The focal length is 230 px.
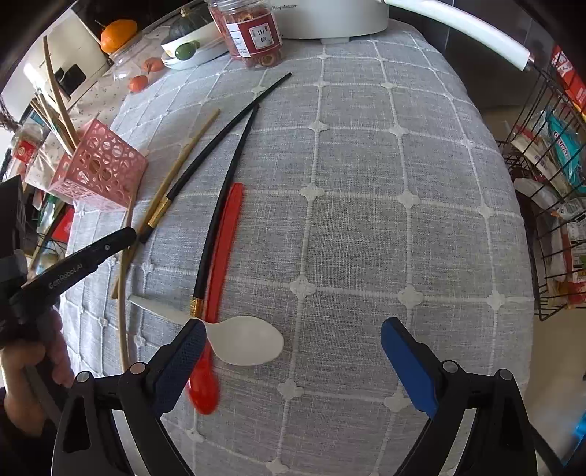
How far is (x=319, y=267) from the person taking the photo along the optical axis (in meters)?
0.149

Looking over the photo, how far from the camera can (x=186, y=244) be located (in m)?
0.174

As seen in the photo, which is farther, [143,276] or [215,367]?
[143,276]

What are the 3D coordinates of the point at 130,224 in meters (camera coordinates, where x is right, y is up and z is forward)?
(-0.178, 0.036, 0.196)

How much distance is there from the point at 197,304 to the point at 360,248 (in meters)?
0.123

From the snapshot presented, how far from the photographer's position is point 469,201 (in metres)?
0.134

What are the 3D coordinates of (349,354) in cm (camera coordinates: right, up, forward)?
(3.5, -6.1, 13.1)

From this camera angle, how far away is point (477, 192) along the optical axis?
133mm

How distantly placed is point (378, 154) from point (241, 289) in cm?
14.8

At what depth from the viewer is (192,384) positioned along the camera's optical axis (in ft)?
0.450

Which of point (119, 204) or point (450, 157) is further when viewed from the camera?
point (119, 204)

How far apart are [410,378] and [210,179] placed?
204 millimetres

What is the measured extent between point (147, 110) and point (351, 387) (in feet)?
1.458

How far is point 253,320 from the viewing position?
14.8cm

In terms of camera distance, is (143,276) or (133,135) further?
(133,135)

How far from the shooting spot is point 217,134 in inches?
7.79

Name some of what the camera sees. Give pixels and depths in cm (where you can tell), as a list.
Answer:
- wire rack [549, 182]
- red spoon [223, 249]: 16.3 cm
- white spoon [245, 340]: 14.4 cm
- table [403, 219]: 14.4 cm
- pink basket [98, 168]

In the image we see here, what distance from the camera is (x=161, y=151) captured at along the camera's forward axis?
0.693 feet
